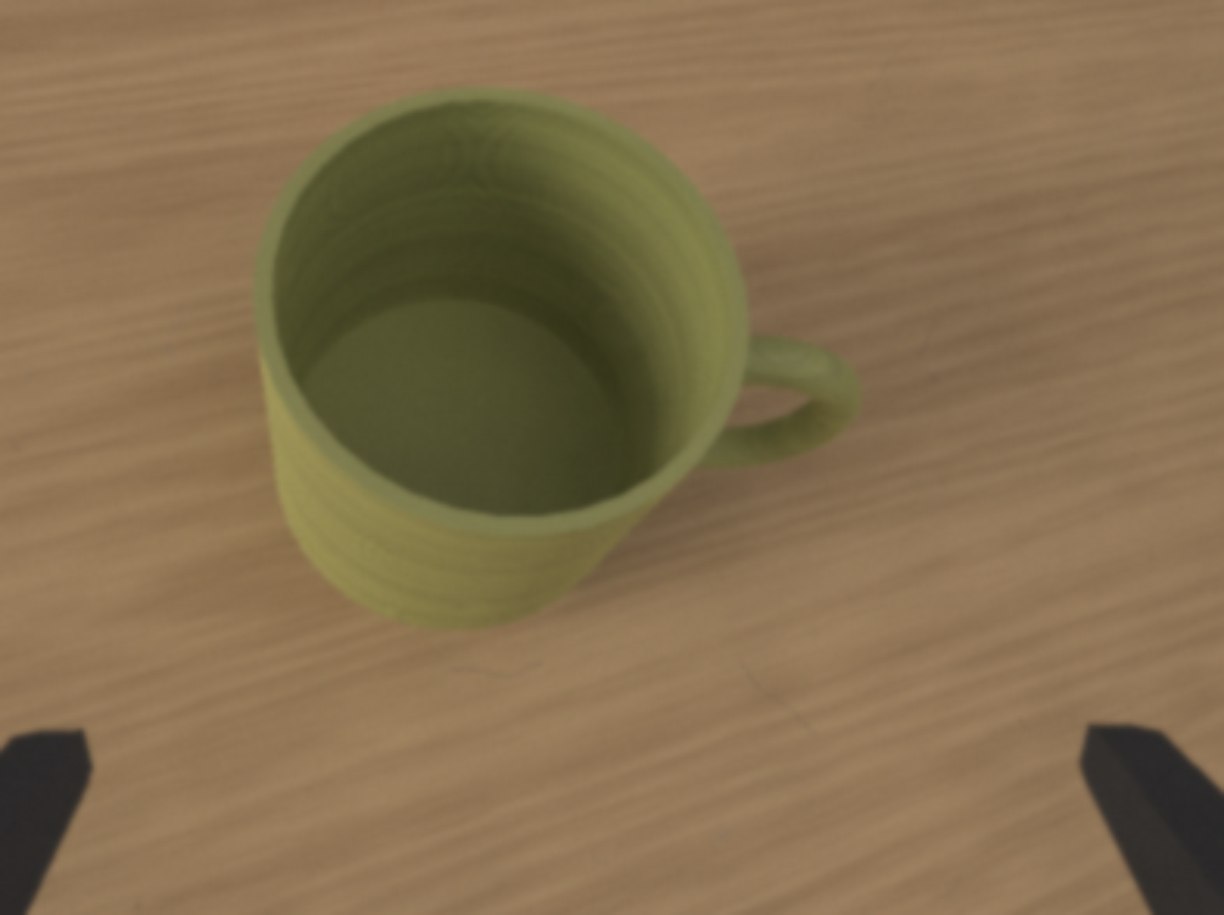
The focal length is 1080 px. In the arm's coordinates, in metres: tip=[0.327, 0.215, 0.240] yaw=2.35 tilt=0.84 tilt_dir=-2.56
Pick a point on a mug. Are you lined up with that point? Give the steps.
Mug: pixel (506, 353)
Where the gripper would land if lowered vertically: (442, 796)
Offset right in the picture ~ 0.011 m
Offset up in the picture ~ 0.105 m
Picture right, in the arm's axes = (cos(yaw), sin(yaw)) = (cos(2.35), sin(2.35)) = (-0.703, 0.711)
Picture up, in the arm's axes = (-sin(yaw), cos(yaw)) = (-0.711, -0.703)
Move = offset right * picture right + offset up * picture up = 0.011 * (-0.703, 0.711) + 0.105 * (-0.711, -0.703) = (-0.082, -0.066) m
Target = tip + move = (0.327, 0.215) + (-0.082, -0.066) = (0.245, 0.149) m
Length of the move = sqrt((-0.082)**2 + (-0.066)**2) = 0.105 m
Lined up (within 0.02 m)? 0.105 >= 0.02, so no
